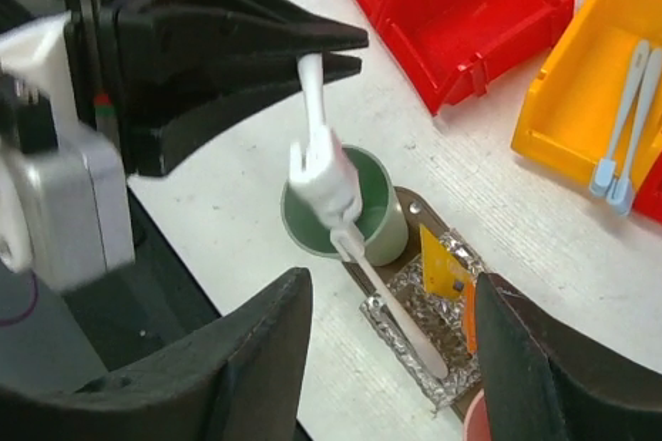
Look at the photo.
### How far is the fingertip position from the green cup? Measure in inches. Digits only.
10.3

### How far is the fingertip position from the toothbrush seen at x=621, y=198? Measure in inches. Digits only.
14.1

